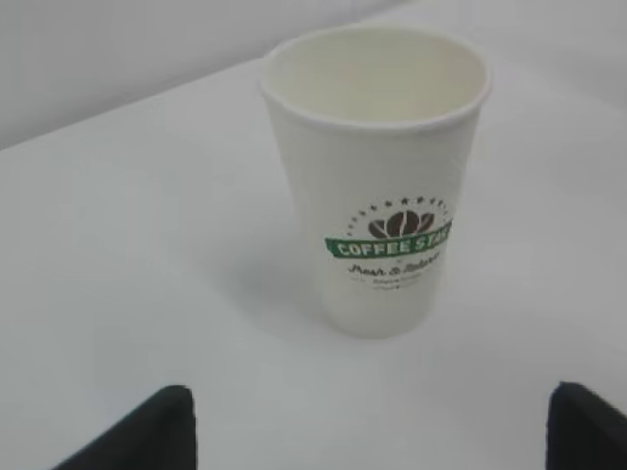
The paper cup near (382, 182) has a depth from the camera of 8.2 inches.
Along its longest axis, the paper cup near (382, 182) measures 4.9 inches.
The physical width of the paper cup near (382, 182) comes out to 2.8 inches.
